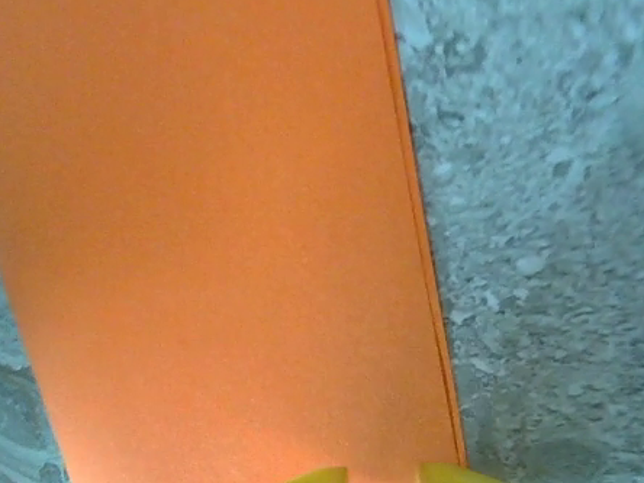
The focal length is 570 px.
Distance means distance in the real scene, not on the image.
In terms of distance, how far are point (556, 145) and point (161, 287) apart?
0.076 metres

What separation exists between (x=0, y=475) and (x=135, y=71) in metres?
0.126

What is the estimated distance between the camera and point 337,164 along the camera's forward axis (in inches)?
3.42

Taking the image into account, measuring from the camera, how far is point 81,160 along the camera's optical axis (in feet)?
0.372

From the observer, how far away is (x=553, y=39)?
0.068 m

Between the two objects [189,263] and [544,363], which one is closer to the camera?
[544,363]

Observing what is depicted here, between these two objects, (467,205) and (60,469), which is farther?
(60,469)

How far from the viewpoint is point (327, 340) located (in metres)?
0.096

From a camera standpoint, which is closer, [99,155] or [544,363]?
[544,363]

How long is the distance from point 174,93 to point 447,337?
2.37 inches

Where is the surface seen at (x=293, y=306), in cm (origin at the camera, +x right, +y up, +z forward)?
(-0.5, -1.1, 9.7)

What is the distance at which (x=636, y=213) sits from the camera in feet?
0.222

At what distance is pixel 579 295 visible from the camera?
0.073 m

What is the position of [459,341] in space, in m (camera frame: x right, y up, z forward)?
(0.021, -0.015, 0.084)

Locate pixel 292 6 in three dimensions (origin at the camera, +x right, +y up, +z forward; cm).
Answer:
(-0.4, 3.4, 8.5)

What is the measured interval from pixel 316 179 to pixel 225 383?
46mm

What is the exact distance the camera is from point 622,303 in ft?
0.232

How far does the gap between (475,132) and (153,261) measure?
6.6 cm

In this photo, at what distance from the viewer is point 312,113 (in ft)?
0.285

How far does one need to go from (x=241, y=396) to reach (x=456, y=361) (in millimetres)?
44

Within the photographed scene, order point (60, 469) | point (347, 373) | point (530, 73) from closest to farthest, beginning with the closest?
point (530, 73)
point (347, 373)
point (60, 469)

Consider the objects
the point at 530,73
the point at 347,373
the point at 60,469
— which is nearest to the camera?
the point at 530,73

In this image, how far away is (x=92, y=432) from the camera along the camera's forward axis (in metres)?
0.135
